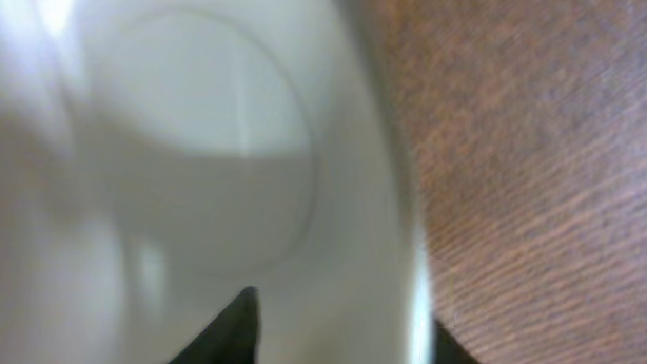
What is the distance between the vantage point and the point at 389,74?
0.09 metres

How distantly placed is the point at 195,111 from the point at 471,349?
11.4 centimetres

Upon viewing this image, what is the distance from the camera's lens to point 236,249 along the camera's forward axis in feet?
0.39

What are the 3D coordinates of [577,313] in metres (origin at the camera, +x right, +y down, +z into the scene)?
(0.068, 0.035, 0.092)

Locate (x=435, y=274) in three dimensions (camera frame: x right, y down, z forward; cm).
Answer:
(3.3, 2.8, 10.3)

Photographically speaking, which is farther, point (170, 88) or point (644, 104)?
point (170, 88)

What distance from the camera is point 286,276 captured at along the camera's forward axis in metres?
0.12

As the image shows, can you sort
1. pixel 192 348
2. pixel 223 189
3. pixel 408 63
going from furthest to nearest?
pixel 223 189 > pixel 408 63 > pixel 192 348

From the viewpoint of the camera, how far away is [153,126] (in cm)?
11.3

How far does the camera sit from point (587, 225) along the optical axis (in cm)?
8.4

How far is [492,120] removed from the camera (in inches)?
3.32

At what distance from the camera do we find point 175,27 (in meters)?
0.10

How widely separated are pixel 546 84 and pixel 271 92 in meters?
0.07

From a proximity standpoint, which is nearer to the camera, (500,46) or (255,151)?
(500,46)

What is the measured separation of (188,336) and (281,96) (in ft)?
0.35

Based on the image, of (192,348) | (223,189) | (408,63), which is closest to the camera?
(192,348)

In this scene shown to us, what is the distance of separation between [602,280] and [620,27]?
59mm

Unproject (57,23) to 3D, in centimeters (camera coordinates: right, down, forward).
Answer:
(-8.8, -5.2, 11.0)

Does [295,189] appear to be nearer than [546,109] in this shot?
No

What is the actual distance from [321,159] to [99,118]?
0.08 m

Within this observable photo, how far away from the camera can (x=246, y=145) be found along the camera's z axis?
105 mm

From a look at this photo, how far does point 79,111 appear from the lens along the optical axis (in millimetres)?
121
